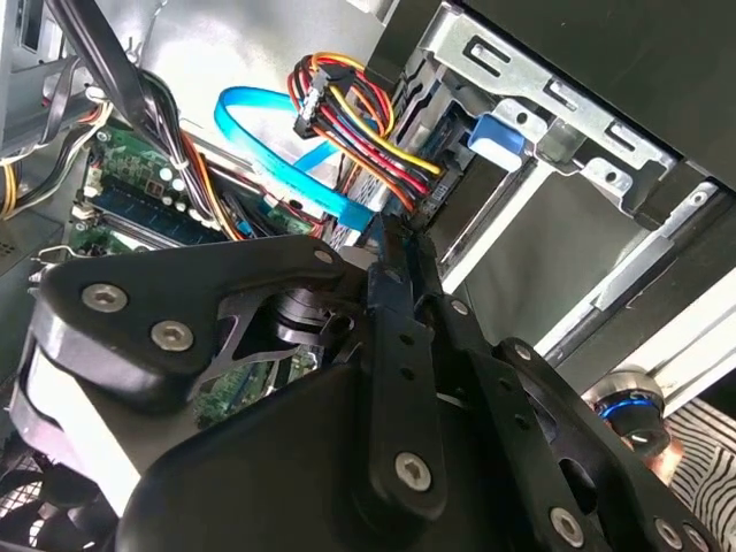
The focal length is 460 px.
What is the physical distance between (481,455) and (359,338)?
0.106ft

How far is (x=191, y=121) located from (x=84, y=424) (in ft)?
0.878

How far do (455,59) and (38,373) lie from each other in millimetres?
111

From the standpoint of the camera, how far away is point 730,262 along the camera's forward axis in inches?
5.48

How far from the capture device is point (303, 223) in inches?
10.34

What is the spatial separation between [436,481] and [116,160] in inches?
11.82

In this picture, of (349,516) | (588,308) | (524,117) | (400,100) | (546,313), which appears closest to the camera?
(349,516)

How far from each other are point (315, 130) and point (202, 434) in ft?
0.355

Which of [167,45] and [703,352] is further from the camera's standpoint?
[703,352]

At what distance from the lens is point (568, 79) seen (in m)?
0.117

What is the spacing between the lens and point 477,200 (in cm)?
15.4

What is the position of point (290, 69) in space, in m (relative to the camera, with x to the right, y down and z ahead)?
(-0.046, -0.124, 0.275)

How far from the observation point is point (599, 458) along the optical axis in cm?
9.4

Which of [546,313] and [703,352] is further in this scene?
[703,352]

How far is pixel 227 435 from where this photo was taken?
6.4 centimetres

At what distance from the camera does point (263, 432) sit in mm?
66

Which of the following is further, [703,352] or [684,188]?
[703,352]

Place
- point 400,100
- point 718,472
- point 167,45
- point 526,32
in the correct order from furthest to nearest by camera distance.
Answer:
point 718,472, point 167,45, point 400,100, point 526,32

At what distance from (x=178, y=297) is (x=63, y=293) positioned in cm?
1.7

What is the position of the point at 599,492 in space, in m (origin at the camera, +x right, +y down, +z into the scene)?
(0.047, 0.044, 0.091)

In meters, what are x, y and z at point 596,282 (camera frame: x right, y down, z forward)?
(0.080, 0.003, 0.157)

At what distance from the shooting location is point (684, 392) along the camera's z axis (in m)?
0.419

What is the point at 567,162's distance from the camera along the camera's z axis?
0.470 ft
